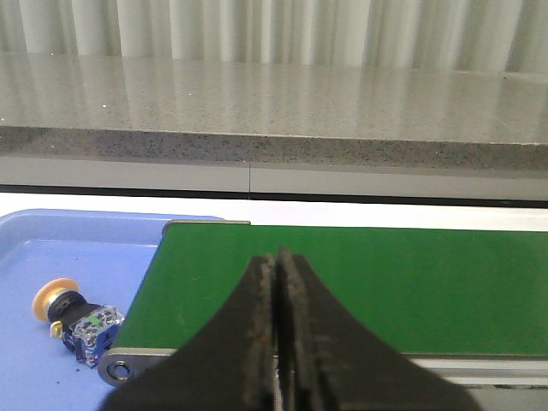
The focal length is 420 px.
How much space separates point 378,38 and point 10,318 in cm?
93.9

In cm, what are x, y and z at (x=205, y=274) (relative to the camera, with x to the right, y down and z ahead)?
(-5.3, 6.7, 32.0)

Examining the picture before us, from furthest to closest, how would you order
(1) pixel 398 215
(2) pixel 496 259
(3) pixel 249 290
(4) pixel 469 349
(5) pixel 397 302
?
1. (1) pixel 398 215
2. (2) pixel 496 259
3. (5) pixel 397 302
4. (4) pixel 469 349
5. (3) pixel 249 290

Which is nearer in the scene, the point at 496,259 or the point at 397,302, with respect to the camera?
the point at 397,302

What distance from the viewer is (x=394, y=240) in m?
0.370

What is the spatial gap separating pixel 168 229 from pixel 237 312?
0.995 ft

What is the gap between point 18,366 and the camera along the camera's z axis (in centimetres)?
31.8

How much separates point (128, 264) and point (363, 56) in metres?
0.790

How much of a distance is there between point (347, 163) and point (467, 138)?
16.2 centimetres

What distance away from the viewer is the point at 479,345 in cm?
26.0

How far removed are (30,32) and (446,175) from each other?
1.005 m

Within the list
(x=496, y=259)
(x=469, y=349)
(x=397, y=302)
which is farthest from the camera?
(x=496, y=259)

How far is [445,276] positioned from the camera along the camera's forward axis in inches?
12.84

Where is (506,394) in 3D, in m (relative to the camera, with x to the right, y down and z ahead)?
(0.144, 0.129, 0.262)

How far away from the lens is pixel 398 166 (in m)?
0.564

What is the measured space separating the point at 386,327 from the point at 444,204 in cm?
36.6

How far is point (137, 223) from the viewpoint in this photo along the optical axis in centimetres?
46.3

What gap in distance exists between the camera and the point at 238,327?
0.079 m

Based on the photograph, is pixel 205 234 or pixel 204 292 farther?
pixel 205 234

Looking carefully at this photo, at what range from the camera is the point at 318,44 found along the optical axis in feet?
3.368

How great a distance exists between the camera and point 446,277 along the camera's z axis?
1.062 ft

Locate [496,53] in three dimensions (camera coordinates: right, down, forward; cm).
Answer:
(52.3, -31.4, 100.0)

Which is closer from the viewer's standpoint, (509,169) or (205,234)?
(205,234)
